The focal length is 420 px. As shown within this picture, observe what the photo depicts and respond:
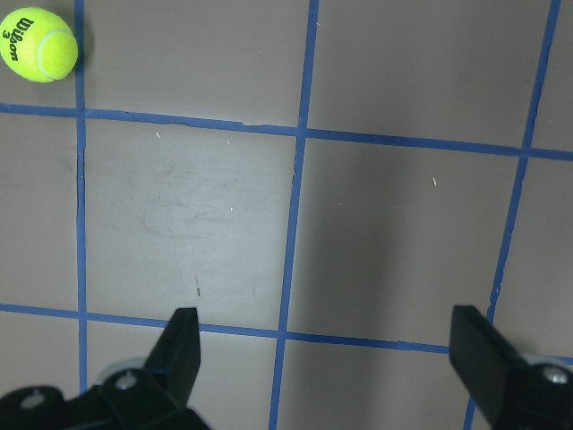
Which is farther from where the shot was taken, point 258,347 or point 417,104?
point 258,347

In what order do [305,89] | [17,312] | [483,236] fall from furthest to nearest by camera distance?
[17,312], [483,236], [305,89]

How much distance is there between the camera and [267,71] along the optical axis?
1.433ft

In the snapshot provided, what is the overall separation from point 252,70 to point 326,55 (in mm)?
78

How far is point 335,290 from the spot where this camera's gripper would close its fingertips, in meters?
0.333

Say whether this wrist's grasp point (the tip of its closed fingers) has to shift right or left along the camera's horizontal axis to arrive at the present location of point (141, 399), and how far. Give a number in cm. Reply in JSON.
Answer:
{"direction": "left", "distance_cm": 4.5}

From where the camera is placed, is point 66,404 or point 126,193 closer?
point 66,404

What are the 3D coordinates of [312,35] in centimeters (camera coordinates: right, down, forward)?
(1.9, -18.2, 42.9)

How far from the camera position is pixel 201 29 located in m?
0.430

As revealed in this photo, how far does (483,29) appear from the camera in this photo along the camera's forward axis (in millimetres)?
424

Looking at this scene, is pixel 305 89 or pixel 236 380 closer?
pixel 305 89

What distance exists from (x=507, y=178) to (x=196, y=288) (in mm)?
369

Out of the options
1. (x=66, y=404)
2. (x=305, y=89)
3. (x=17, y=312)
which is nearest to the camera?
(x=66, y=404)

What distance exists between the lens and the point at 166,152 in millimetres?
457

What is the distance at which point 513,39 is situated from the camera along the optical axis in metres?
0.425

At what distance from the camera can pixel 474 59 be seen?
0.430 meters

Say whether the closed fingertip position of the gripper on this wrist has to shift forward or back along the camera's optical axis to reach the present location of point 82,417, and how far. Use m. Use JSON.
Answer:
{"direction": "back", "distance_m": 0.064}

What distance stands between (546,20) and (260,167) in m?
0.329

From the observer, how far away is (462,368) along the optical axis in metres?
0.134

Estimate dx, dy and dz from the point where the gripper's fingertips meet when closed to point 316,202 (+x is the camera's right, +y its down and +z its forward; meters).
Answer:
(0.014, -0.052, 0.305)

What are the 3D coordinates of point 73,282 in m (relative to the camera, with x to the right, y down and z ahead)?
(-0.258, 0.081, 0.491)

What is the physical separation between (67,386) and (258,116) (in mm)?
409

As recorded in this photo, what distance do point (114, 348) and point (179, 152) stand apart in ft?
0.830

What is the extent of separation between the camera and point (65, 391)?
0.522 m

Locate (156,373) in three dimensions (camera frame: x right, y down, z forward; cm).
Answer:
(-3.6, 4.1, 10.8)

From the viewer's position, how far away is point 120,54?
0.436m

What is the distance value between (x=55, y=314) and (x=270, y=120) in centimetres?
34.6
